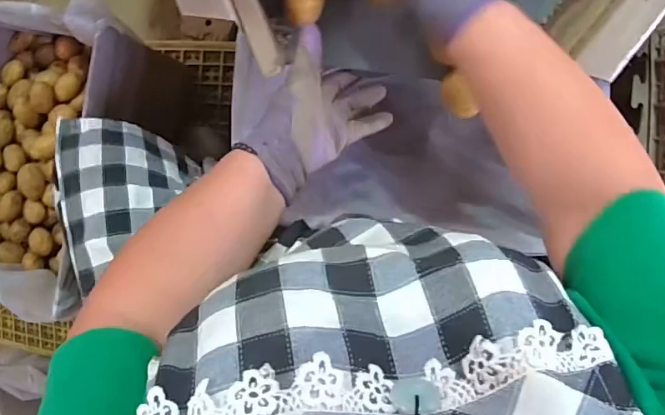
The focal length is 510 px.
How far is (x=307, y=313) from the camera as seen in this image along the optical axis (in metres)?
0.250

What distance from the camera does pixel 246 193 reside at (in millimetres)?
373

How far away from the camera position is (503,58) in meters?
0.314

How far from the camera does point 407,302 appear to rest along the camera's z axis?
26.4 centimetres

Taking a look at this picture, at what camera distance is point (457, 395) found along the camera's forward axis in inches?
8.53

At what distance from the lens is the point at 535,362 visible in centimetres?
20.2

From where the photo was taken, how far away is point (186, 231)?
0.347 m

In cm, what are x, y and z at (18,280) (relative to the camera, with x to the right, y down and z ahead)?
(-48.6, 11.6, 68.3)

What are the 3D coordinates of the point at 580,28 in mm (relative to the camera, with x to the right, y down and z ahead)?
(209, -149, 376)

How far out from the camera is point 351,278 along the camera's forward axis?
0.284 m

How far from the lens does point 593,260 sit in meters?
0.271

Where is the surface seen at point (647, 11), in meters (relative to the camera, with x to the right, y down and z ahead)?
(0.262, -0.160, 0.344)
